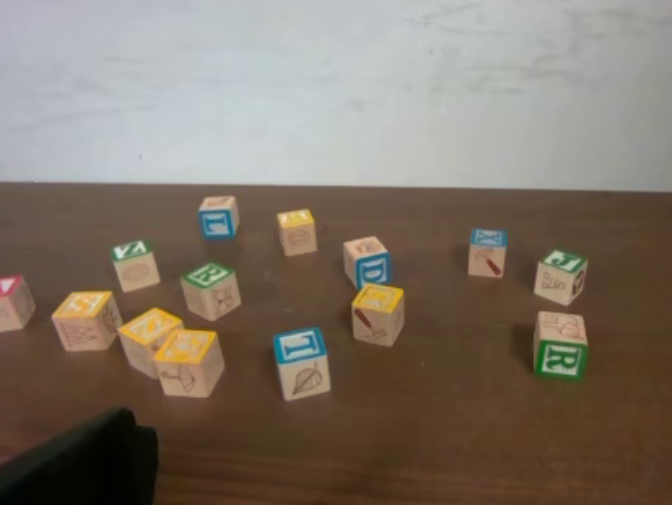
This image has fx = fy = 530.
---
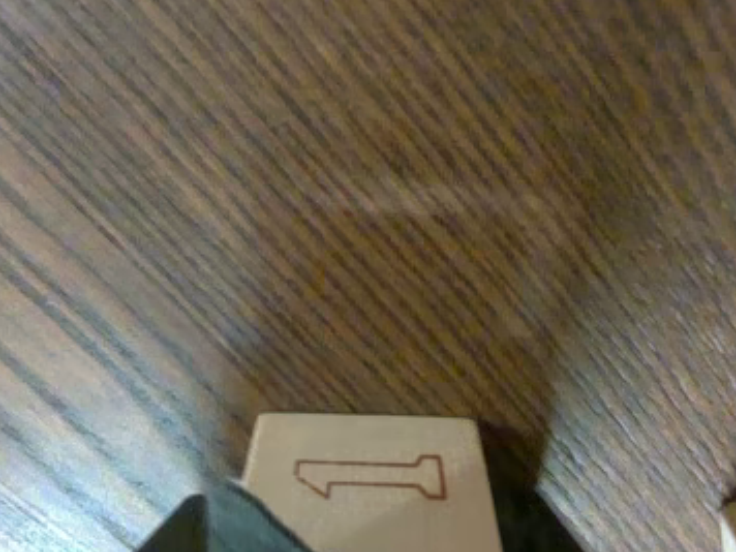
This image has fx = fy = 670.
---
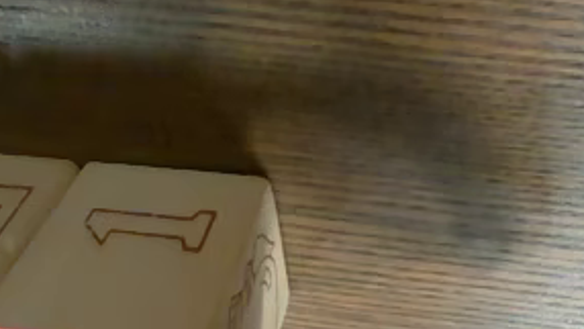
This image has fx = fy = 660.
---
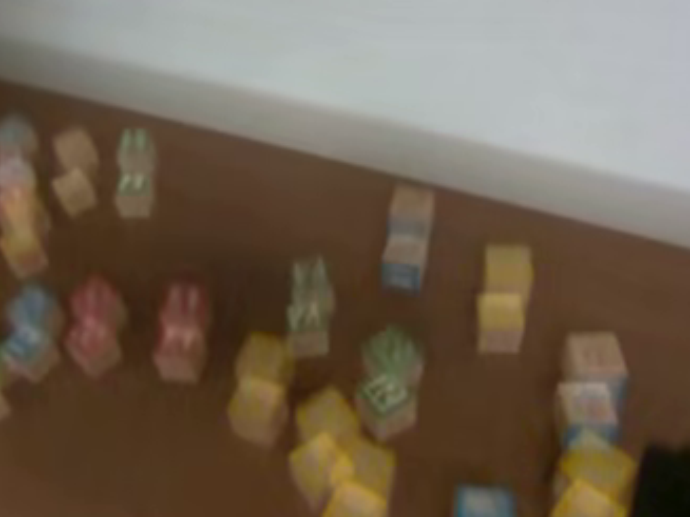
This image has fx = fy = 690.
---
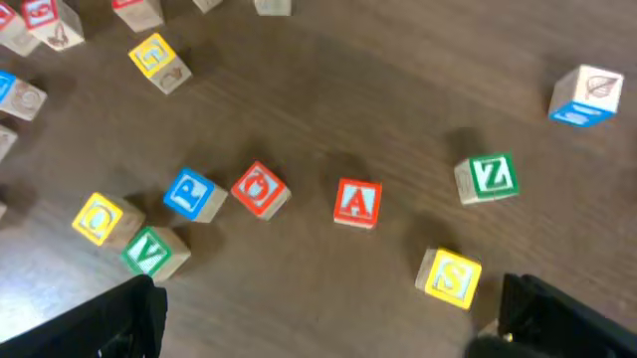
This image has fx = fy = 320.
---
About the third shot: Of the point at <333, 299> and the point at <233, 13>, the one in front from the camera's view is the point at <233, 13>.
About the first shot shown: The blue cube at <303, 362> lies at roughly 33.0 cm from the camera.
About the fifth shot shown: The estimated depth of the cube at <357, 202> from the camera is 22.8 cm.
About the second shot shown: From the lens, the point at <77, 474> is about 9.9 cm away.
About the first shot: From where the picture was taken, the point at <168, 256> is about 51.7 cm away.
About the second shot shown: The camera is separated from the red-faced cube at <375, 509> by 7.8 cm.
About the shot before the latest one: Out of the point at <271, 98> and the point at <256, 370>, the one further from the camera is the point at <271, 98>.
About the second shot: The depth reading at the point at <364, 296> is 8.5 cm.
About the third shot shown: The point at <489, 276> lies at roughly 10.5 cm from the camera.
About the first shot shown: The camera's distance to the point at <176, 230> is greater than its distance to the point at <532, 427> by 26.4 cm.
